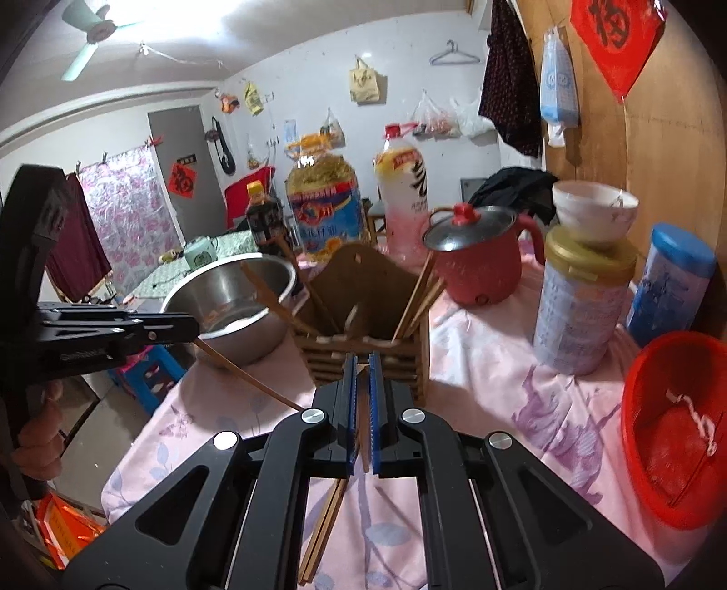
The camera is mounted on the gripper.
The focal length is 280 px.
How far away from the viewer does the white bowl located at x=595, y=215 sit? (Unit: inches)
8.1 inches.
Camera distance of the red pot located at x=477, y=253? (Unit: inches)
15.3 inches.
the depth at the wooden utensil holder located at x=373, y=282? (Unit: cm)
30.5 centimeters.
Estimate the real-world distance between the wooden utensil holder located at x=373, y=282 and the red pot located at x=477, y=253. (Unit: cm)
18.5 centimeters.
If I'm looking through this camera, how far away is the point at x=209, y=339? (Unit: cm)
34.7 centimeters.
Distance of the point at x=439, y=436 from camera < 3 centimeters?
No.
